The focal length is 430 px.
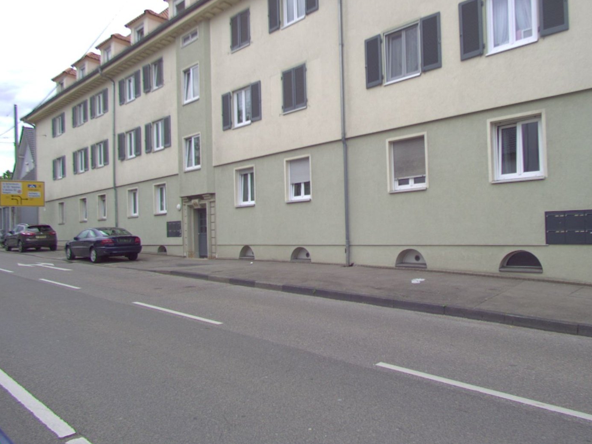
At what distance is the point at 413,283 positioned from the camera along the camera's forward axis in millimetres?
9784

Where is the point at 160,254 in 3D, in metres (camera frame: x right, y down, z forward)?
(-6.50, 1.52, 21.22)

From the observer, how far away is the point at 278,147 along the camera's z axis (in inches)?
585

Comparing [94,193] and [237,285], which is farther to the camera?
[94,193]

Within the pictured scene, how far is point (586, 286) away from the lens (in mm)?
8351

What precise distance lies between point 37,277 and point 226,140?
793 cm

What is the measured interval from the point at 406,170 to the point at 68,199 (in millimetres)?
24905

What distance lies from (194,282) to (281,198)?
419cm

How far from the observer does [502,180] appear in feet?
31.9

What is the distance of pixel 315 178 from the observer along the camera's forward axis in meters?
13.7

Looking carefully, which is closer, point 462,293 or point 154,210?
point 462,293

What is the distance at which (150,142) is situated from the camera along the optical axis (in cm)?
2131

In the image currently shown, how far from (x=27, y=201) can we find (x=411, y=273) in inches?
1125

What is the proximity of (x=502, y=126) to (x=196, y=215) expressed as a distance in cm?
1332

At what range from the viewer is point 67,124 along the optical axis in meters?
29.3

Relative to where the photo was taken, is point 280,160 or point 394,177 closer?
point 394,177

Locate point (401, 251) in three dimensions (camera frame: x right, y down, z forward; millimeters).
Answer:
(2875, 773, 11502)

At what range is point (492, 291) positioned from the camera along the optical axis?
8416 mm

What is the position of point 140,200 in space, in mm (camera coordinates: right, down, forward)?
(-7776, -1072, 22229)

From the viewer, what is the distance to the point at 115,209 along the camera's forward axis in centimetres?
2406

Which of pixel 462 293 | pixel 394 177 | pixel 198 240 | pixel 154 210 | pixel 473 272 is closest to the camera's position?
pixel 462 293

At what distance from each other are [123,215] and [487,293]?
20.2 metres

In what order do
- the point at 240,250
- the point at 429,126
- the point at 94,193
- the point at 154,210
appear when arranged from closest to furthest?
the point at 429,126, the point at 240,250, the point at 154,210, the point at 94,193
